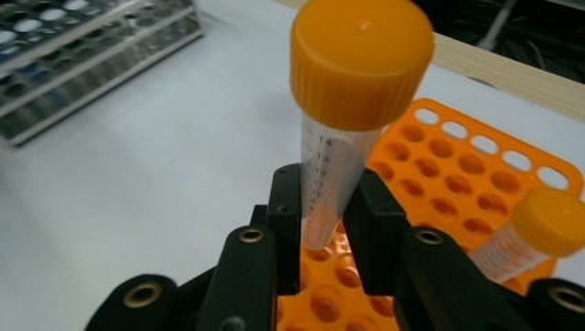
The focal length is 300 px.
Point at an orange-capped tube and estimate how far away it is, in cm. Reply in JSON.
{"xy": [541, 235], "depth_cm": 9.3}
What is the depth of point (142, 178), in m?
0.263
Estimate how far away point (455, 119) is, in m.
0.225
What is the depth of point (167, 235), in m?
0.232
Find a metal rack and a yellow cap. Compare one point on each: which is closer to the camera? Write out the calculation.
Metal rack: at (77, 44), depth ≈ 29.3 cm
Yellow cap: at (362, 39), depth ≈ 4.1 cm
Comparison: 4.1 < 29.3
Closer: yellow cap
